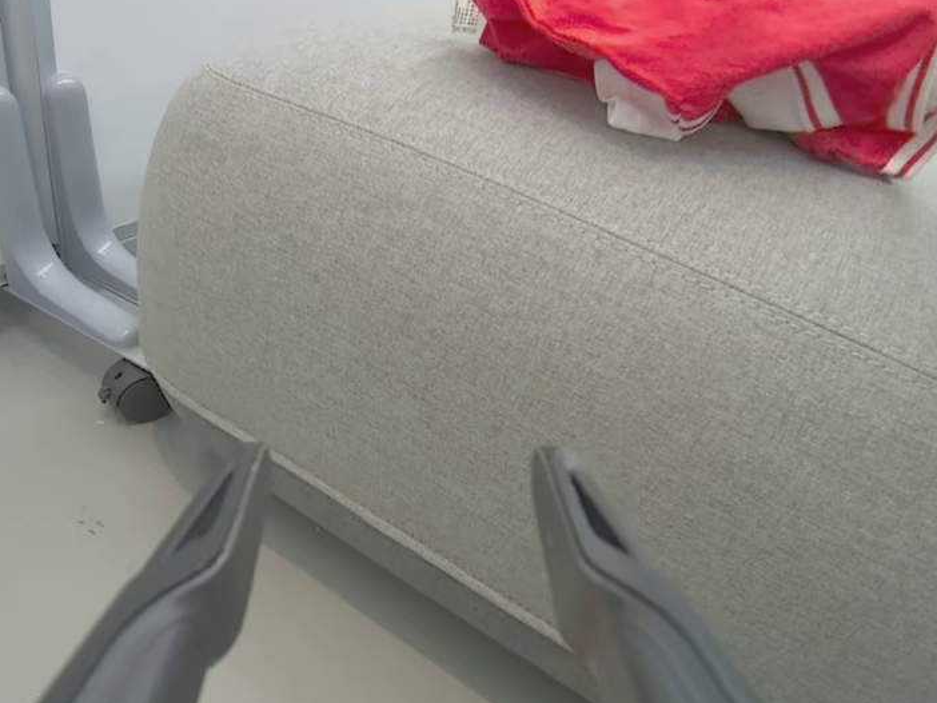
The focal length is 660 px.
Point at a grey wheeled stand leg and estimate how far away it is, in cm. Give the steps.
Location: (130, 390)
Edge pixels: (108, 369), (157, 418)
Apparent size = sqrt((157 - 108)**2 + (418 - 369)**2) = 69 px
Actual size ~ 5.7 cm
Depth = focal length * actual size / apparent size = 660 * 5.7 / 69 = 54.5 cm
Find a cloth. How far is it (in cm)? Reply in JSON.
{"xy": [829, 56], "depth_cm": 27.7}
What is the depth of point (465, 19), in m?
0.365
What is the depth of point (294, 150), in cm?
32.7
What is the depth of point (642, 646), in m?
0.073
